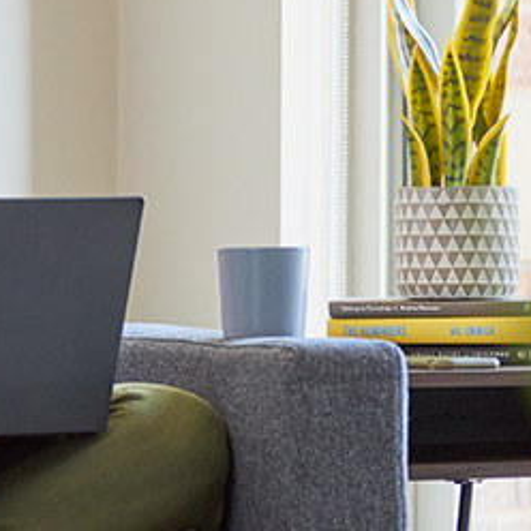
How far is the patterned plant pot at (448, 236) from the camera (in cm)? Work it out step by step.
Edge pixels: (393, 243), (518, 243)
True span ≈ 14.1 cm
Span in pixels = 518 - 393 = 125 px
Focal length ≈ 3460 px
Depth = focal length × true span / span in pixels = 3460 × 14.1 / 125 = 390.3 cm
